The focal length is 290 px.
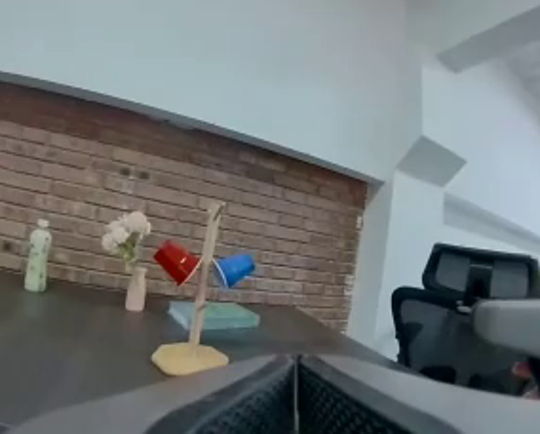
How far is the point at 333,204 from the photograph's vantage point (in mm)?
1384

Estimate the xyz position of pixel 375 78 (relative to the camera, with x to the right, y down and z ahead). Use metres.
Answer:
(0.547, -0.725, 1.349)

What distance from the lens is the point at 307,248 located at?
4.331 ft

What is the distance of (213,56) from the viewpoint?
103.0cm

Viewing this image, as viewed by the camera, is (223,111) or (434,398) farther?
(223,111)

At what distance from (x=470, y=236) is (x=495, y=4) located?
1.546 metres

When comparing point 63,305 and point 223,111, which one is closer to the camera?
point 63,305

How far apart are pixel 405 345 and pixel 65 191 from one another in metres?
1.322

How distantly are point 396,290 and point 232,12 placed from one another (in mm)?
1255

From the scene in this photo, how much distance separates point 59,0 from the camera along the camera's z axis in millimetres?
794

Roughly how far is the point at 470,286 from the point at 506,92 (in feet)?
8.420

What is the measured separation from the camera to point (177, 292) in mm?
1090

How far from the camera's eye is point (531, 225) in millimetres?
2081

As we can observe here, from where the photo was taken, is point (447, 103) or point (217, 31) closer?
point (217, 31)

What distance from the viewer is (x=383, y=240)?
1292 millimetres

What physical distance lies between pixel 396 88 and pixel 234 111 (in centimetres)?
89.1

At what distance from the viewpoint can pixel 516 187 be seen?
1962mm

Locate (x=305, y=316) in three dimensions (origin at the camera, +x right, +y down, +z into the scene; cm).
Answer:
(13.9, 40.6, 112.1)

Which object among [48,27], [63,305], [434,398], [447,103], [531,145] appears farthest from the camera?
[531,145]

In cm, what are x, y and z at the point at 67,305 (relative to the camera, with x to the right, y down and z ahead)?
(-57.7, 25.2, 71.5)

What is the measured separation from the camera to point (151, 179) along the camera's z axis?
1069 mm

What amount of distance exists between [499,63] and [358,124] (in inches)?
84.69

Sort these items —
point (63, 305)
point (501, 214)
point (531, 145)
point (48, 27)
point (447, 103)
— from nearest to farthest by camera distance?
1. point (63, 305)
2. point (48, 27)
3. point (447, 103)
4. point (501, 214)
5. point (531, 145)
